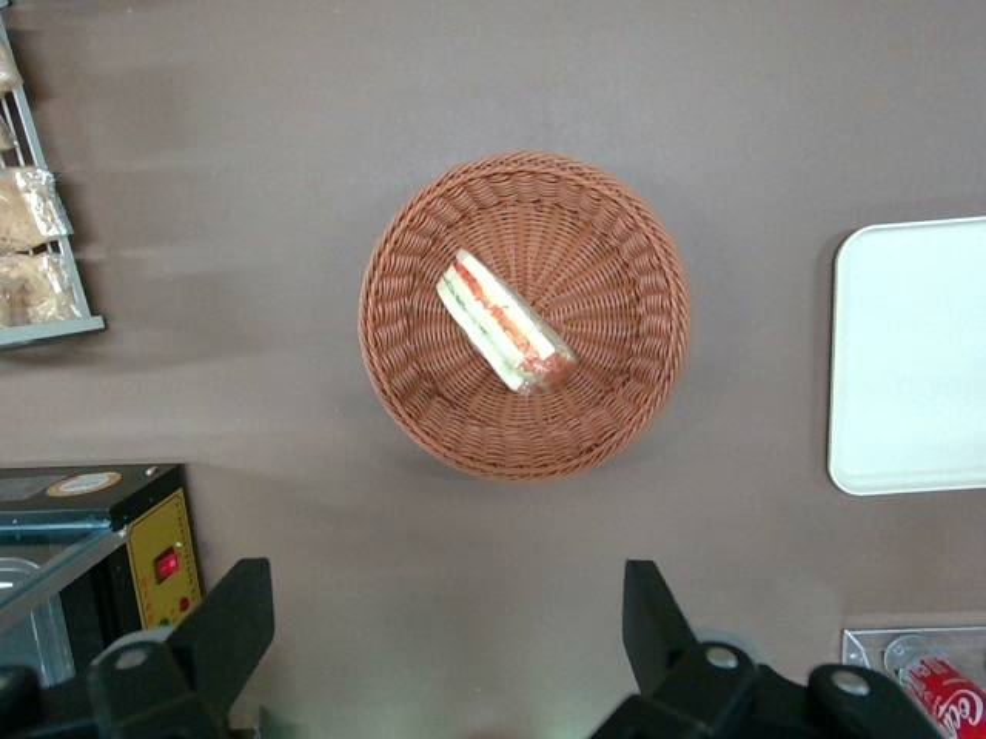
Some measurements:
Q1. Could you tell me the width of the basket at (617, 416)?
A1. 11.5 inches

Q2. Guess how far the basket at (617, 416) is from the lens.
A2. 22.3 inches

